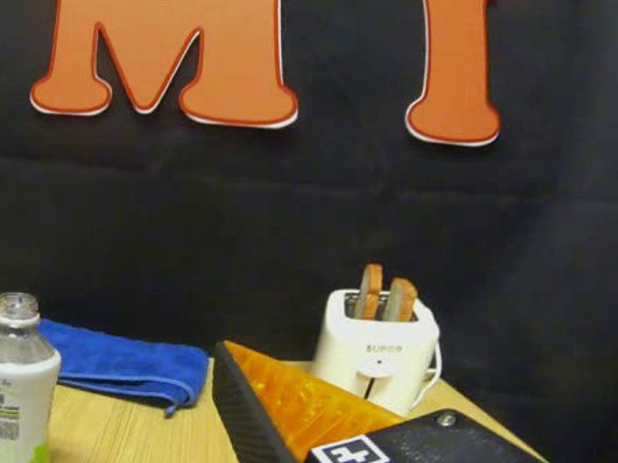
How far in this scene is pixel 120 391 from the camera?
0.429 meters

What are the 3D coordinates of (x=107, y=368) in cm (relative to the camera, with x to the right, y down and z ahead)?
(-21.5, 19.0, 45.5)

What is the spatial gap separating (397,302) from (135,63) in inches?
17.53

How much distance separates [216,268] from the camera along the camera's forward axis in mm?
548

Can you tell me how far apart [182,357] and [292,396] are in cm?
44.6

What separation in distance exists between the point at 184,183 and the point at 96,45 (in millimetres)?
236

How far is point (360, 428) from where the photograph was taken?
10.8 cm

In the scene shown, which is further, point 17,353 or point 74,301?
point 74,301

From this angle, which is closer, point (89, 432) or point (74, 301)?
point (89, 432)

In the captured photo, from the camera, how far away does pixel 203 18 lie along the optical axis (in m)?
0.481

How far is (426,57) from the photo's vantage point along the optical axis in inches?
21.10

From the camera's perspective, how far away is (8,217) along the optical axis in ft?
1.578

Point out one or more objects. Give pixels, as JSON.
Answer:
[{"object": "water bottle", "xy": [19, 402]}]

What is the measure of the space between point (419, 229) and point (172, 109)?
363mm

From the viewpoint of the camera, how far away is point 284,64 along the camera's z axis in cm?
50.9

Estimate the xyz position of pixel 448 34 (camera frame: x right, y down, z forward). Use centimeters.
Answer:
(22.1, -27.5, 53.5)

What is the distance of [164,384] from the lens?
1.475 ft

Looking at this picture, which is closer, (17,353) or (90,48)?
(17,353)
